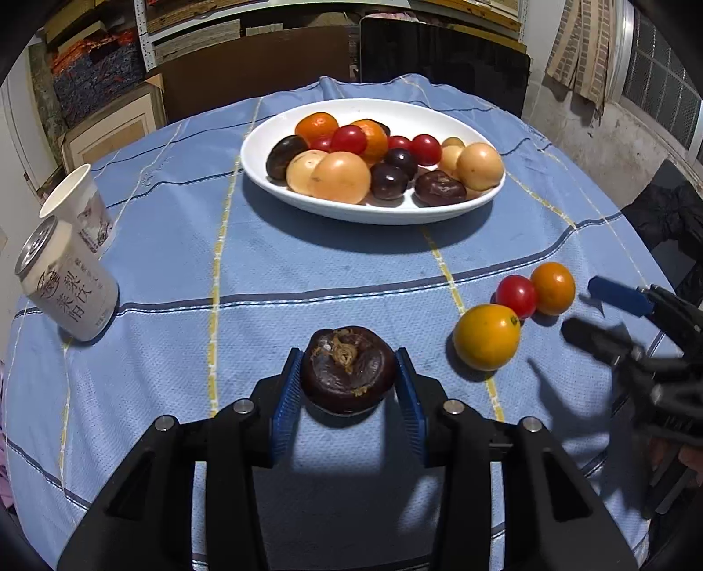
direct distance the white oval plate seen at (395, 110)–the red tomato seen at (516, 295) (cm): 29
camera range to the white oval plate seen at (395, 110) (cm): 30
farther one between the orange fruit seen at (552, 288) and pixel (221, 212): pixel (221, 212)
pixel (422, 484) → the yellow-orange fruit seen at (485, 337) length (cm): 8
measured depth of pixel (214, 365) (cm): 14
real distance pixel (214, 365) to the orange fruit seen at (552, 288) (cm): 22
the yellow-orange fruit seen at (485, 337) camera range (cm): 12
